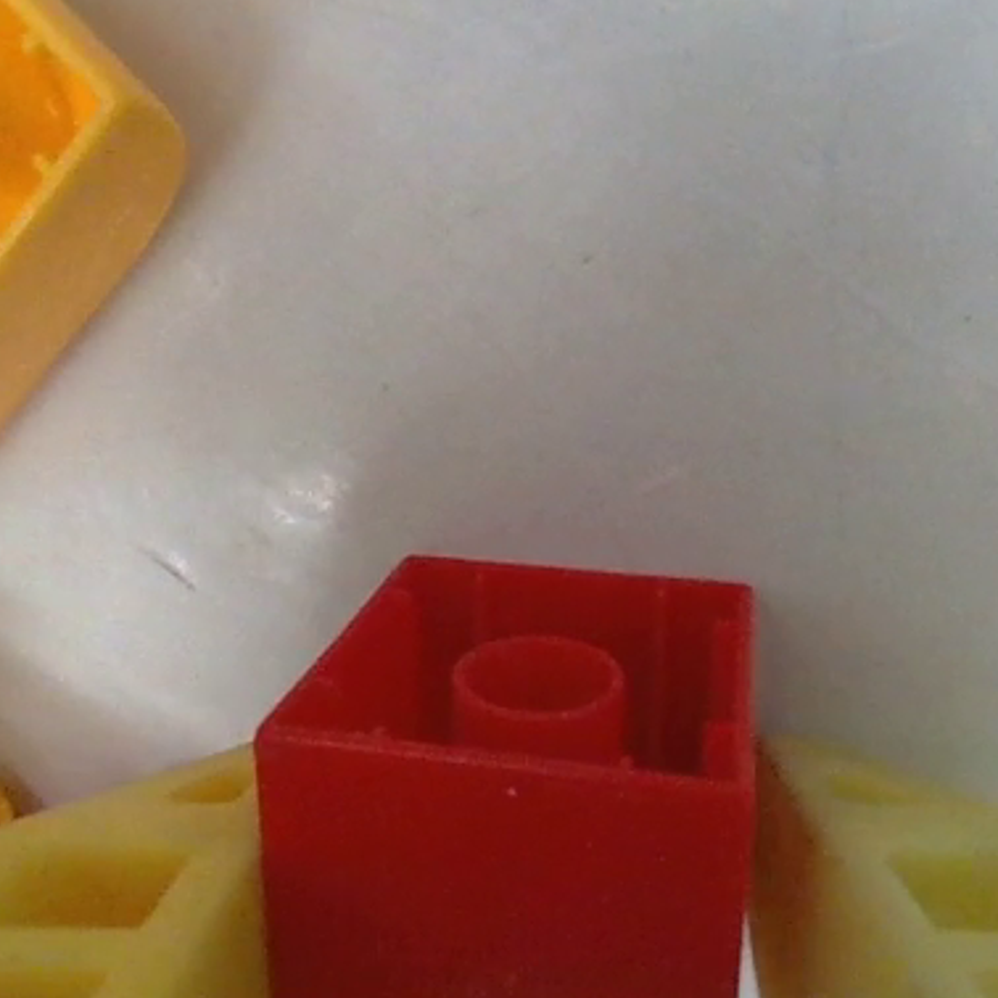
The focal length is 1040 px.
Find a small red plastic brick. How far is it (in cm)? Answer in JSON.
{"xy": [508, 788], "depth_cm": 6.5}
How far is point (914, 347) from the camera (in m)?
0.082
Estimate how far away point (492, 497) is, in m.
0.093
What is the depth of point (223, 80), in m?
0.089
